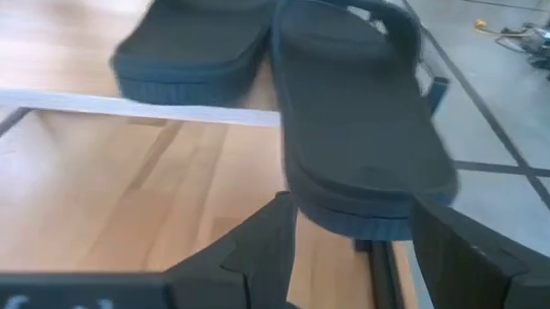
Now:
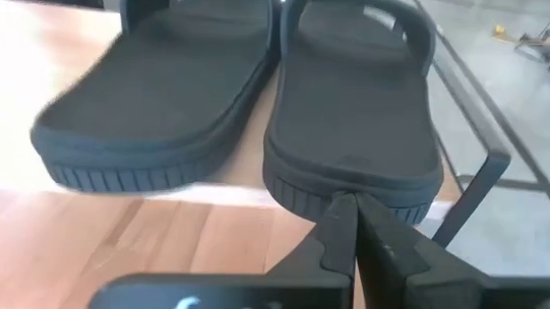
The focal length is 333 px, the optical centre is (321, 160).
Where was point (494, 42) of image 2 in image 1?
[476, 34]
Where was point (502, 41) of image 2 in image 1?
[484, 33]
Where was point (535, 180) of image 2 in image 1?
[515, 164]
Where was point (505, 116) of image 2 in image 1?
[488, 106]
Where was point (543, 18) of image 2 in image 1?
[523, 11]
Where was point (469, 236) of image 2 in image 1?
hidden
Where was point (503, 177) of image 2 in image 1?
[487, 162]
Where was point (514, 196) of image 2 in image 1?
[496, 179]
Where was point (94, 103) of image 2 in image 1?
[150, 41]
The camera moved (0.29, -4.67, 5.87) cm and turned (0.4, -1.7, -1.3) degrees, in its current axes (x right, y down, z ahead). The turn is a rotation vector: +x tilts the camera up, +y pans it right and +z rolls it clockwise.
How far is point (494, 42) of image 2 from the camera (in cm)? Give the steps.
In image 1: (476, 34)
Lens distortion: small
Without the rotation = (476, 34) rotated by (-0.4, 1.7, 1.3) degrees = (491, 39)
Parallax in x = 491 - 494 = -3 px, too small to triangulate
Depth by eye ≈ 329.0 cm
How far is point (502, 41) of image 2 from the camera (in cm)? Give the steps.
In image 1: (484, 33)
Lens distortion: small
Without the rotation = (484, 33) rotated by (-0.4, 1.7, 1.3) degrees = (499, 38)
Parallax in x = 499 - 502 = -3 px, too small to triangulate
Depth by eye ≈ 333.9 cm
